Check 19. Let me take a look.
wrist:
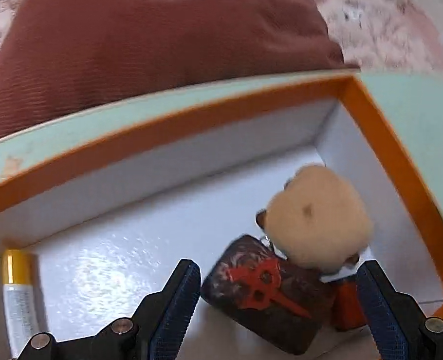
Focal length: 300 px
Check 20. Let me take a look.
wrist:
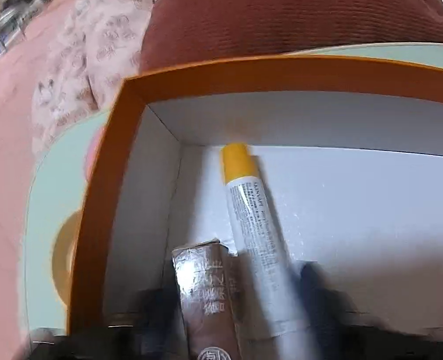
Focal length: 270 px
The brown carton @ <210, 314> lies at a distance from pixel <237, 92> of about 9.6 centimeters.
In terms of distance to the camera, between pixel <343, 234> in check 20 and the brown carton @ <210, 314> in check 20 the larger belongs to pixel <343, 234> in check 20.
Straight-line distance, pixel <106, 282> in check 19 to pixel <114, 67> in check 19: 13.7 centimeters.
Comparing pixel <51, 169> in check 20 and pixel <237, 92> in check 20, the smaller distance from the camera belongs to pixel <237, 92> in check 20.
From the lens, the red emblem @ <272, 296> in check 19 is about 13.0 centimeters away.
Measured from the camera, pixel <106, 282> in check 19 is 15.4 centimeters away.
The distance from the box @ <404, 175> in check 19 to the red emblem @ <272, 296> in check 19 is 8.5 centimeters.
